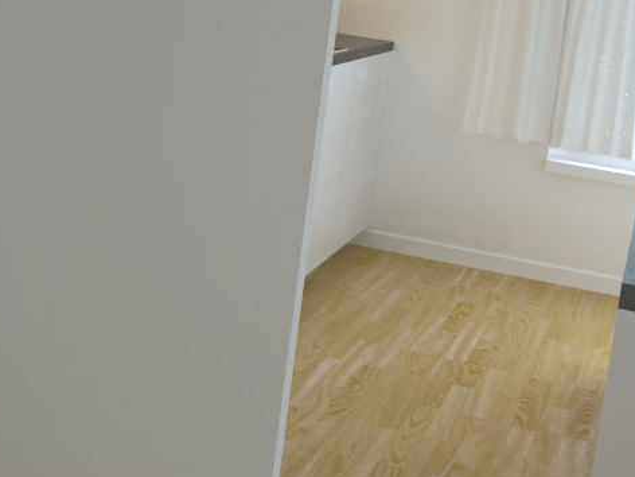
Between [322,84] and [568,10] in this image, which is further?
[568,10]

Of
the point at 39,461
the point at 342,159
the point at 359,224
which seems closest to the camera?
the point at 39,461

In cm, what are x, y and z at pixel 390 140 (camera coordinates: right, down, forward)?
(33, -44, 539)

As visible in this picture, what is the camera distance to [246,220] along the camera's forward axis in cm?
97

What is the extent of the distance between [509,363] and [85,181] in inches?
133

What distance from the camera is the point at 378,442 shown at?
3484mm

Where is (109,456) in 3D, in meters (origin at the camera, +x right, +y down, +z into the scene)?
(-0.17, 0.18, 1.05)

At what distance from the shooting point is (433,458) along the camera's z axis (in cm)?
342

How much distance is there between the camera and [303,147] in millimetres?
940

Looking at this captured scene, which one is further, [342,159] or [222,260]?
[342,159]

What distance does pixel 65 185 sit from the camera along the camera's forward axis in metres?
1.01

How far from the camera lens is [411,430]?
359cm

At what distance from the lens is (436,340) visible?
439 cm

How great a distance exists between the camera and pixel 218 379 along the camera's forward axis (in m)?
1.00

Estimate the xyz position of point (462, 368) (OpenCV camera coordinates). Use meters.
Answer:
(0.49, 0.44, 4.14)

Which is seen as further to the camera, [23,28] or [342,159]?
[342,159]

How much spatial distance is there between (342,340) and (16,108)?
10.9 ft

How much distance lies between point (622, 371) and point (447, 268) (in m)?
3.51

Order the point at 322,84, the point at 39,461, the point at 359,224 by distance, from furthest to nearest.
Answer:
the point at 359,224 → the point at 39,461 → the point at 322,84

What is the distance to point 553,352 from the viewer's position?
14.5 feet

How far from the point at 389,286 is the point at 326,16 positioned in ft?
13.4

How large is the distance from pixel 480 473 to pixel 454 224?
2.14 m

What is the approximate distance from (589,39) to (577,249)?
938mm
